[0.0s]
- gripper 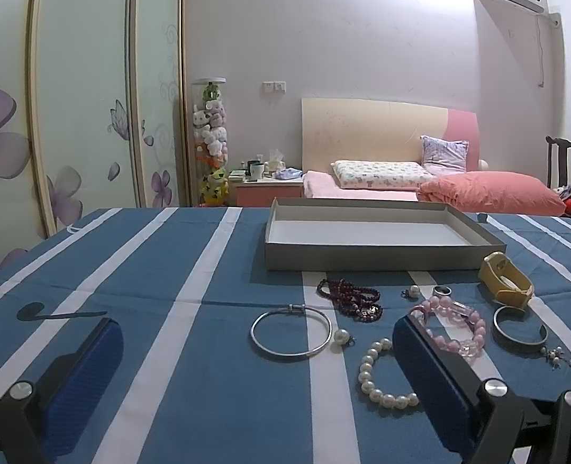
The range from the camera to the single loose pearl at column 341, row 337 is 25.8 cm.
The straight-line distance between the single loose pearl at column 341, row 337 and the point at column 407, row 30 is 262.5 cm.
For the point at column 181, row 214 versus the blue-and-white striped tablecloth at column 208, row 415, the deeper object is the point at column 181, row 214.
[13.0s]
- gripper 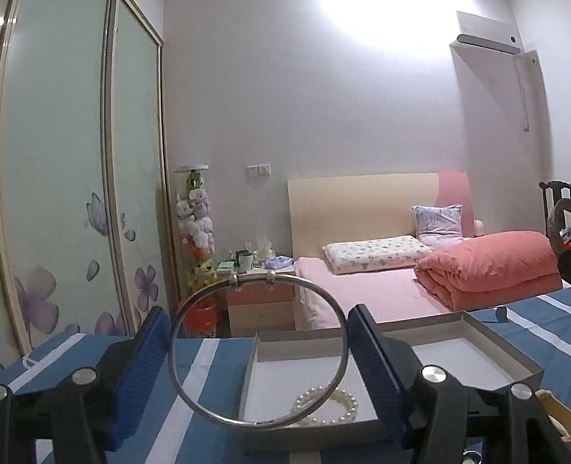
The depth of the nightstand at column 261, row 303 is 204.1 cm.
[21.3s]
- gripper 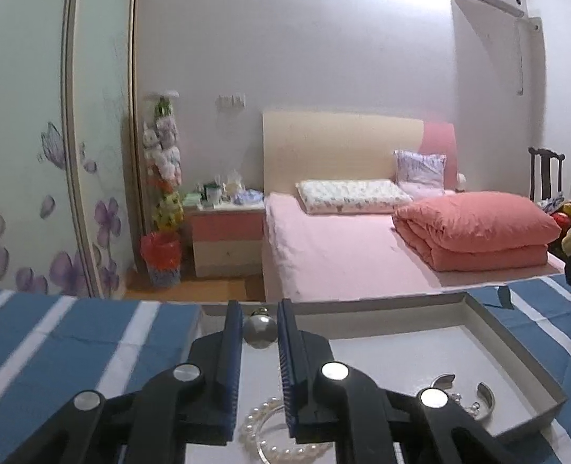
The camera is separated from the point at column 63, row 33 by 98.9 cm.
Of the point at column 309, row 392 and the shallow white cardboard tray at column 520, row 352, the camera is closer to the point at column 309, row 392.
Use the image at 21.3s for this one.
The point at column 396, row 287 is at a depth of 107.3 cm.
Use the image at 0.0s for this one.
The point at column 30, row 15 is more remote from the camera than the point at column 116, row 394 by 38.4 cm.
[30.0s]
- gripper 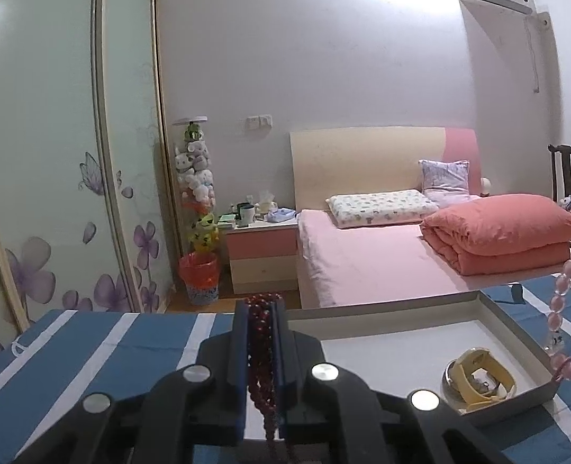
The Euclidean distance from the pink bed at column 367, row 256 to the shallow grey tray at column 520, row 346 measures 115.4 cm.
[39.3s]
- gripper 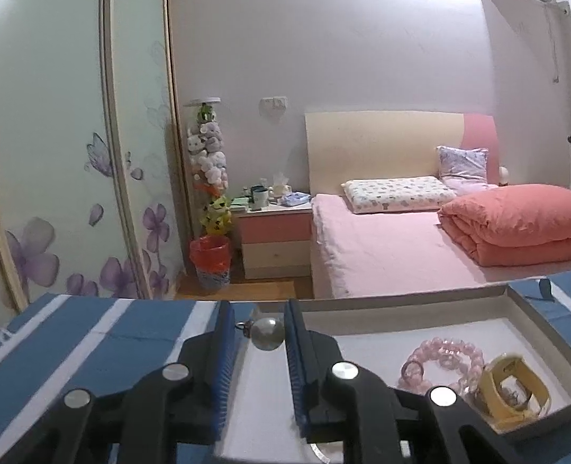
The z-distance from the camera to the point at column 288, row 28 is 191.6 cm.
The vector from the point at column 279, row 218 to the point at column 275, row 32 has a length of 128.5 cm.
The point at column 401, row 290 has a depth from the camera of 101.4 cm.
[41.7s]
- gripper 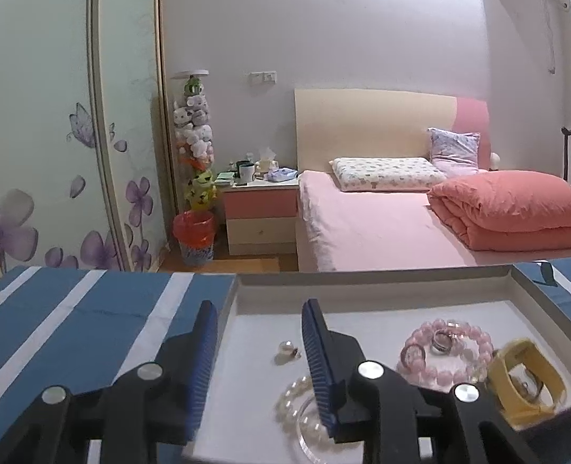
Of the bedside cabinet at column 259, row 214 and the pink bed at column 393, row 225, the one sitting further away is the bedside cabinet.
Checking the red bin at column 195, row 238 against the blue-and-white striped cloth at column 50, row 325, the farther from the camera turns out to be the red bin.
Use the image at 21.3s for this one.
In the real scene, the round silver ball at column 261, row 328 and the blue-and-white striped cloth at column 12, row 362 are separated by 32.8 cm, point to point.
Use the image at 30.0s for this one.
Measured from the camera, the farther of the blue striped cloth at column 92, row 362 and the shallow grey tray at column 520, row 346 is the blue striped cloth.
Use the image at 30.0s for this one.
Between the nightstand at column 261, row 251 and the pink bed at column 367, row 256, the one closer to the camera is the pink bed.
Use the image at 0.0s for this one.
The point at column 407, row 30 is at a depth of 206.7 cm.
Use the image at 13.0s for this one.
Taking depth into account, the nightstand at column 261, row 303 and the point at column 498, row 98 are 270.0 cm apart.
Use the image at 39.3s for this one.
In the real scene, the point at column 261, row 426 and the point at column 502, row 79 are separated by 279.6 cm, point to point.
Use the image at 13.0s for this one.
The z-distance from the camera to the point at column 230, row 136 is 227.7 cm.
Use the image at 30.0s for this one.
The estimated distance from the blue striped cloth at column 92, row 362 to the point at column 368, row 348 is 35.3 cm.
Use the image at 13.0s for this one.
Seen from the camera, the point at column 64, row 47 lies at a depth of 96.1 cm.
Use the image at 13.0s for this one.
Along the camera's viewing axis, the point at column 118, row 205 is 149.8 cm out.
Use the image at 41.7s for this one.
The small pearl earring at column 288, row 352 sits 26.5 cm from the camera.
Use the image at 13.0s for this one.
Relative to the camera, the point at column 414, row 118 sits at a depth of 231.0 cm.
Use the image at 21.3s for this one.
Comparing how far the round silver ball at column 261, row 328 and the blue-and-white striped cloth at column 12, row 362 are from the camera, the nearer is the round silver ball.
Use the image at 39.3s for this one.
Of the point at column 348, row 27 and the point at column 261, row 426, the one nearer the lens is the point at column 261, row 426.
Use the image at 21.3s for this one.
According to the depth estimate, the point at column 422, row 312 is 35.5 cm from the camera.
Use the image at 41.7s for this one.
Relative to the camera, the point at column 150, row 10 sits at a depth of 161.5 cm.
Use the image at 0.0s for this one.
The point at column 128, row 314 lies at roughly 28.7 cm from the camera.
